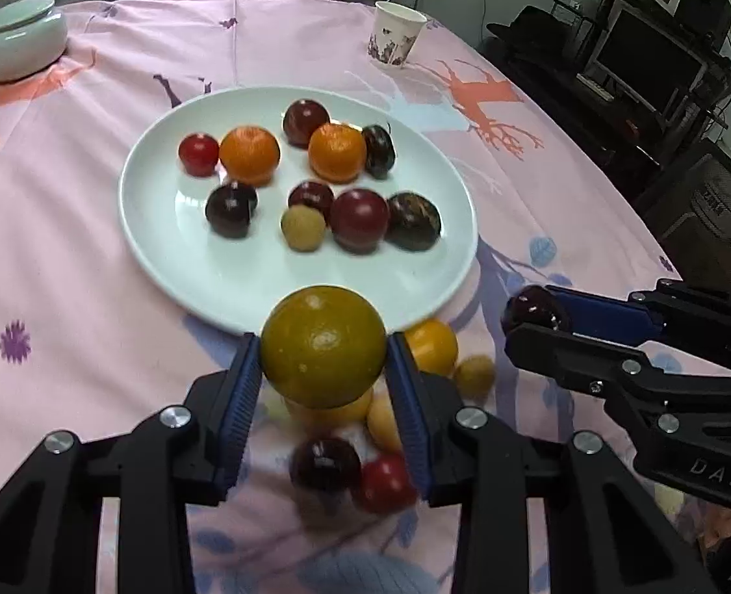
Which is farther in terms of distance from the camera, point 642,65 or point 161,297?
point 642,65

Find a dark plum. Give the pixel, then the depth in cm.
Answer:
(533, 309), 14.6 cm

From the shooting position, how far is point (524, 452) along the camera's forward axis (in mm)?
79

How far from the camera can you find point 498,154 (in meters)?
0.402

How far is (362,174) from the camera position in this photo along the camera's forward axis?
322 millimetres

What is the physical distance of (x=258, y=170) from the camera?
0.871 ft

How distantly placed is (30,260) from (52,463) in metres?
0.224

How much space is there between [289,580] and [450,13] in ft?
4.830

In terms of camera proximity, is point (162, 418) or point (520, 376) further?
point (520, 376)

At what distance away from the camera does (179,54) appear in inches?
15.15

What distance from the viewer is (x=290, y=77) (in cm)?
40.7

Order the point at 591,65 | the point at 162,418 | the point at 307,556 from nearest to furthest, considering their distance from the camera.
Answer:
the point at 162,418
the point at 307,556
the point at 591,65

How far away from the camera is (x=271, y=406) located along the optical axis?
20.3cm

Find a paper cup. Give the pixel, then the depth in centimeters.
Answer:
(397, 33), 42.9 centimeters

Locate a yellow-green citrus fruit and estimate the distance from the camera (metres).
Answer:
[323,348], 0.107 metres

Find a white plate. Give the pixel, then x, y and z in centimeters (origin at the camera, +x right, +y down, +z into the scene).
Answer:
(166,244), at (-12.4, -3.0, 22.7)

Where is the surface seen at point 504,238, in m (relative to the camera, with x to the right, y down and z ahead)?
(0.121, -0.048, 0.330)

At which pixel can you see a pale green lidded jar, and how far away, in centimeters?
(21, 39), 25.9 centimeters

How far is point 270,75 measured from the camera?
0.402 m

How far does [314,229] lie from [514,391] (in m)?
0.169

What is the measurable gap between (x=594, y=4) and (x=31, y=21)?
178.5cm

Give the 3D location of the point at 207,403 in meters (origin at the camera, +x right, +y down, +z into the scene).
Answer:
(-0.037, 0.027, 0.089)
